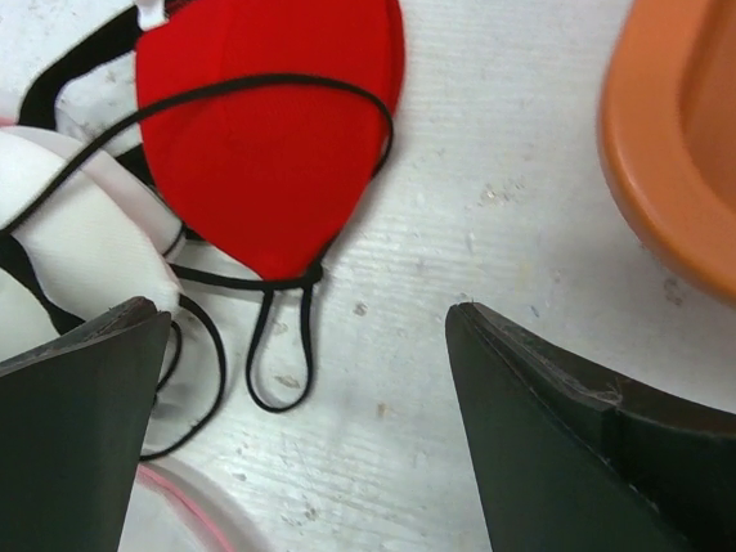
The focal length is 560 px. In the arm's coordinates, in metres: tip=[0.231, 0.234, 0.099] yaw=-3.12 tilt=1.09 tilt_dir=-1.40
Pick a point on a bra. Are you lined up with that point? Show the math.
Bra: at (270, 128)
Where the gripper would land if lowered vertically: (368, 327)
Gap right in the image ≈ -0.034 m
Gap up in the image ≈ 0.082 m
Image right, in the arm's axes = (cos(yaw), sin(yaw)) = (cos(-3.12), sin(-3.12)) = (-1.000, -0.022)
Image up, in the arm's axes = (-sin(yaw), cos(yaw)) = (0.022, -1.000)
Move = gap right * image right + gap up * image up = -0.034 * (-1.000, -0.022) + 0.082 * (0.022, -1.000) = (0.036, -0.081) m
Target = tip + move = (0.231, 0.234) + (0.036, -0.081) = (0.267, 0.153) m
Length of the move = sqrt(0.036^2 + (-0.081)^2) = 0.089 m
Lined up (within 0.02 m)? 0.089 >= 0.02, so no
